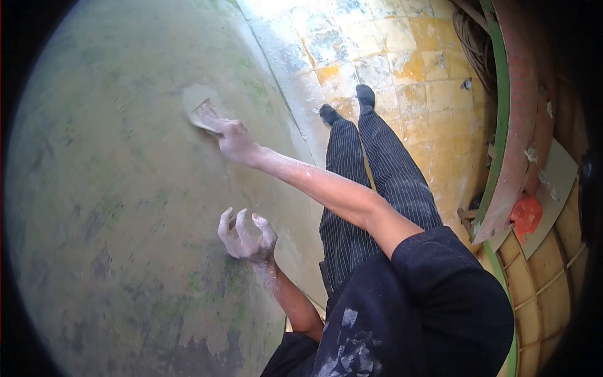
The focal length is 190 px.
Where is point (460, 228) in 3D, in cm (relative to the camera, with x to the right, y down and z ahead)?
(172.4, 33.0, 151.3)

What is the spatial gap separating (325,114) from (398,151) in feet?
1.690

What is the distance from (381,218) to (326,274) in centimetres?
32.5

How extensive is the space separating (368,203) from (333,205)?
66 millimetres

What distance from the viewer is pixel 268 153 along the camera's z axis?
35.6cm

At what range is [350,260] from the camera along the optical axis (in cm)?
47.2

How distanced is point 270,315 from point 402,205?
1.428ft

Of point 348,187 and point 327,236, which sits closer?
point 348,187

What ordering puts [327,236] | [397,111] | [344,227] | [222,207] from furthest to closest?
1. [397,111]
2. [327,236]
3. [344,227]
4. [222,207]

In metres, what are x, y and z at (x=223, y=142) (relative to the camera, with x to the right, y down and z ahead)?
(-0.145, -0.105, 0.337)

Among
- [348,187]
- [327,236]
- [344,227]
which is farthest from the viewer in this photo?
[327,236]

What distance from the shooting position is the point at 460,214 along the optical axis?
1370 millimetres

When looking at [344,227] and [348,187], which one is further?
[344,227]

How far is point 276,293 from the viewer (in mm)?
368

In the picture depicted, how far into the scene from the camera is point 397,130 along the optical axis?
1.033 m

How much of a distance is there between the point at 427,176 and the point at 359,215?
1.273m

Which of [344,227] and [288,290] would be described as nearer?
[288,290]

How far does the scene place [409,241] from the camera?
21.3 cm

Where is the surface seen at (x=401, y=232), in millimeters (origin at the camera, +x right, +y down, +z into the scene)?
(137, 46, 233)

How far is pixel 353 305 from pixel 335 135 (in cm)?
88.7

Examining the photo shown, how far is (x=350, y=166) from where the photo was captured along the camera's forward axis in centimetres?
79.2

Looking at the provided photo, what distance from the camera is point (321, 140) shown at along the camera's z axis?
1140 millimetres

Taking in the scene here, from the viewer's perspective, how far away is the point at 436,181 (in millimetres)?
1235
